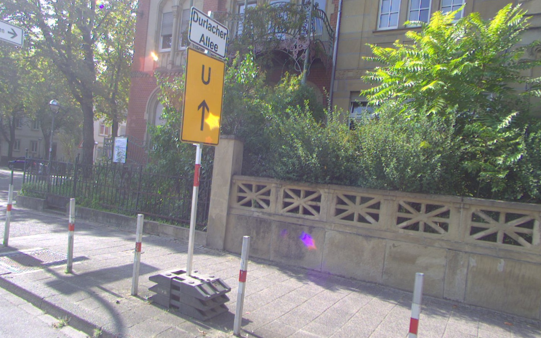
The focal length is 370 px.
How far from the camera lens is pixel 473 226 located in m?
5.19

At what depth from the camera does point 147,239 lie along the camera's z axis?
23.1 feet

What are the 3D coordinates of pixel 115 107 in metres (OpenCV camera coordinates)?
(-10.12, -3.85, 23.87)

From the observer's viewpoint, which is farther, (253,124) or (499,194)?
(253,124)

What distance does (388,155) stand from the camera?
5.70m

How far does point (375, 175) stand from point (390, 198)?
1.37 feet

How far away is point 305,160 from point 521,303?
11.0ft

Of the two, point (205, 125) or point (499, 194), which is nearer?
point (205, 125)

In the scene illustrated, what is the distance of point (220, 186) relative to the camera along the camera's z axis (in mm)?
6872

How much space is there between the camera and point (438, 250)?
17.3 feet

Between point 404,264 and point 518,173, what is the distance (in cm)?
213

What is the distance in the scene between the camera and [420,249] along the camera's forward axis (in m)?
5.38

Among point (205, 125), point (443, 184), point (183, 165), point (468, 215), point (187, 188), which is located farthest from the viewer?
point (183, 165)

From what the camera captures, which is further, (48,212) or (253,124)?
(48,212)

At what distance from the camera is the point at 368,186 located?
575 centimetres

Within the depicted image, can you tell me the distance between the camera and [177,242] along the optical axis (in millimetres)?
7038

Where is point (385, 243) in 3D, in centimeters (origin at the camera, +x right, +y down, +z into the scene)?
(168, 106, 560)

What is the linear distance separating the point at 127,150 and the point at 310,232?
9.66 metres

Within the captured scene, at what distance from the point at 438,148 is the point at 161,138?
5504 mm

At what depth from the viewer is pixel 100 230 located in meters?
7.59

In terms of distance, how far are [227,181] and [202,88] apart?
122 inches

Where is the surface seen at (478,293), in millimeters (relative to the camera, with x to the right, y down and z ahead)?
(2721, 1575, 5037)

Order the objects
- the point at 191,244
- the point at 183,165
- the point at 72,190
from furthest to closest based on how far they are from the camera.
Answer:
the point at 72,190
the point at 183,165
the point at 191,244
